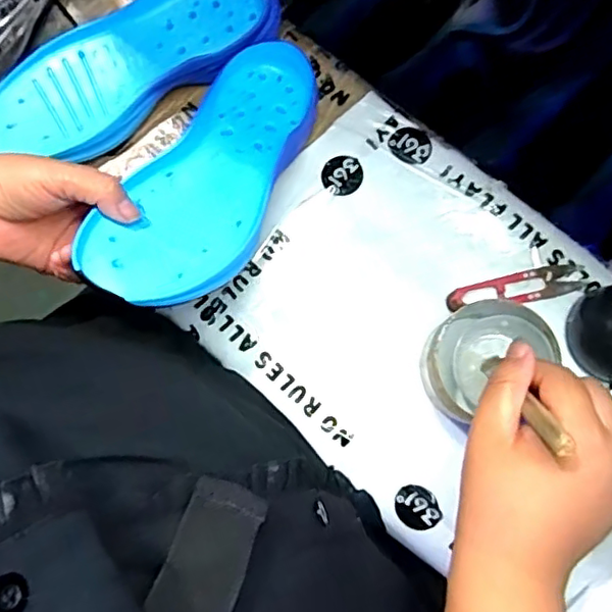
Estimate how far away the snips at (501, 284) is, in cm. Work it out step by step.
Opposite edges: (446, 300), (580, 270)
Real size ≈ 10.2 cm
Apparent size = √((580 − 446)² + (300 − 270)²) = 137 px
Focal length ≈ 610 px
Depth = focal length × real size / apparent size = 610 × 10.2 / 137 = 45.4 cm
